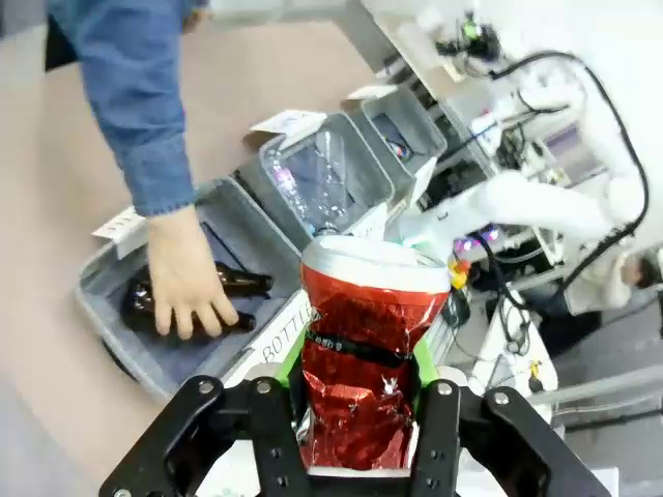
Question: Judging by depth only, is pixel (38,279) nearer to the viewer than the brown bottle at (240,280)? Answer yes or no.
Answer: yes

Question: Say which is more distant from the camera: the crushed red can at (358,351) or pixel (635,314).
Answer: pixel (635,314)

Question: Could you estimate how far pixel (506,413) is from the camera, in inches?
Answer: 3.8 inches

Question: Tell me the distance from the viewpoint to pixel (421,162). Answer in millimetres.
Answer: 1042 millimetres

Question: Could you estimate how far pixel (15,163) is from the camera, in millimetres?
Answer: 409 millimetres

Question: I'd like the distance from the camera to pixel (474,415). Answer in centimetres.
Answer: 10.5 centimetres

